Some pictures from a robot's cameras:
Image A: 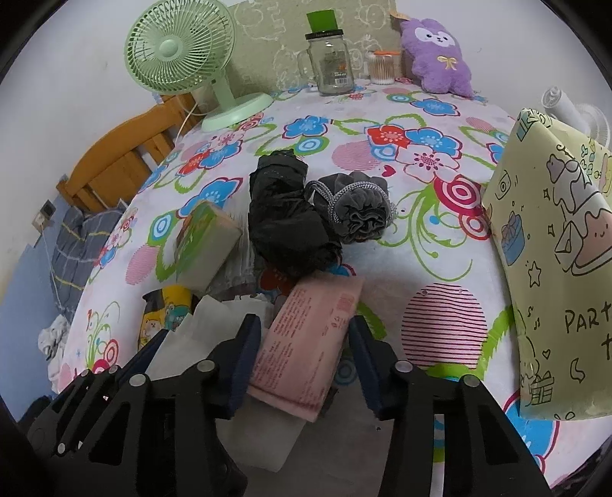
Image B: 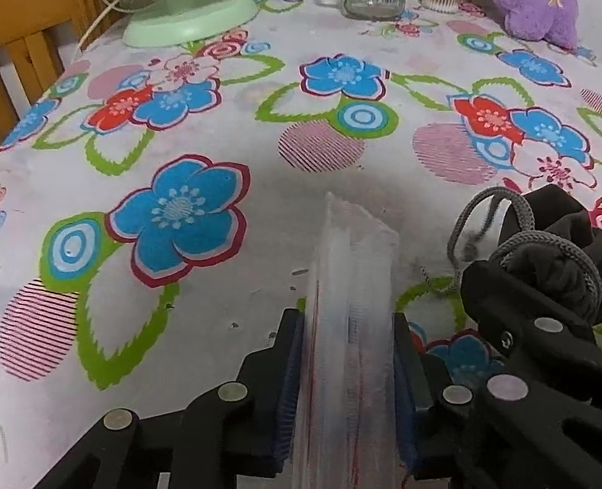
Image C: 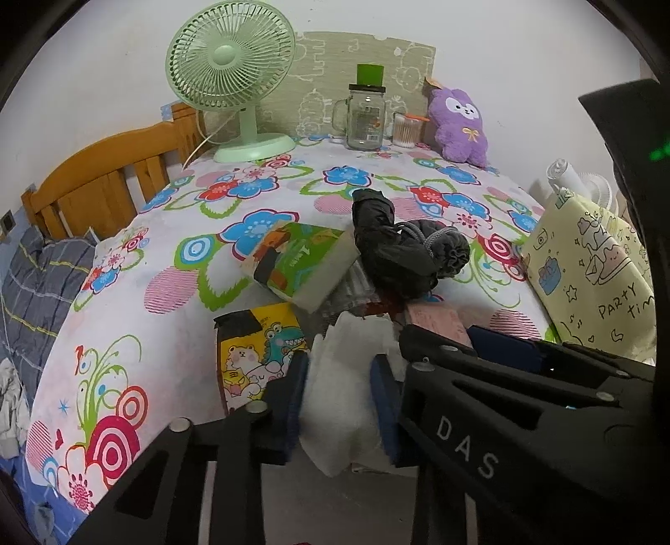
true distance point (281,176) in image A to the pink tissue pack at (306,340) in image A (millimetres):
115
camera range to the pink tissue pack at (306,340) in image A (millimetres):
111
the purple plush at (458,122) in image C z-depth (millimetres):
426
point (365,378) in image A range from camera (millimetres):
82
